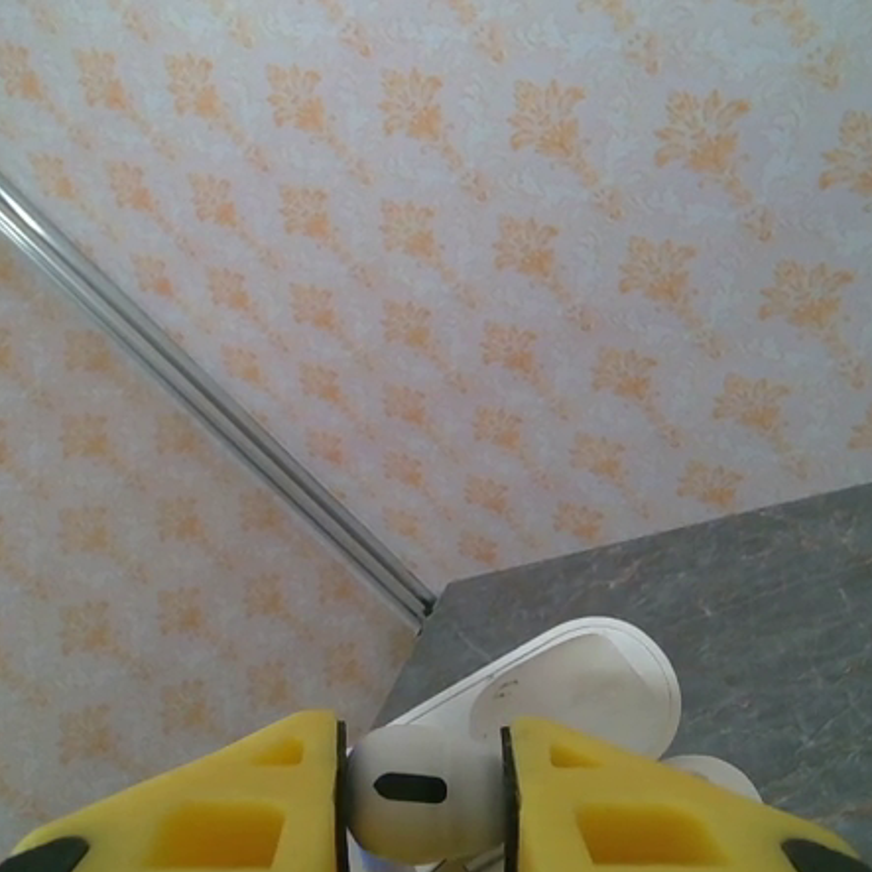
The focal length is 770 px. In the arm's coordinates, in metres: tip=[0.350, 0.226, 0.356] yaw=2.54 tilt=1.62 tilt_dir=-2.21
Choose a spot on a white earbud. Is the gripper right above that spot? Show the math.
White earbud: at (396, 790)
Going straight down, the gripper lands at: (436, 755)
Gap right in the image: about 0.000 m
Gap up in the image: about -0.010 m
Image right, in the arm's axes = (cos(yaw), sin(yaw)) = (cos(2.54), sin(2.54)) = (-0.824, 0.566)
Image up, in the arm's axes = (-sin(yaw), cos(yaw)) = (-0.566, -0.824)
Move = gap right * image right + gap up * image up = 0.000 * (-0.824, 0.566) + (-0.010) * (-0.566, -0.824) = (0.006, 0.008) m
New position = tip + move = (0.350, 0.226) + (0.006, 0.008) = (0.356, 0.234) m
Distance to move = sqrt(0.006^2 + 0.008^2) = 0.010 m
Lined up (within 0.02 m)? 0.010 < 0.02, so yes
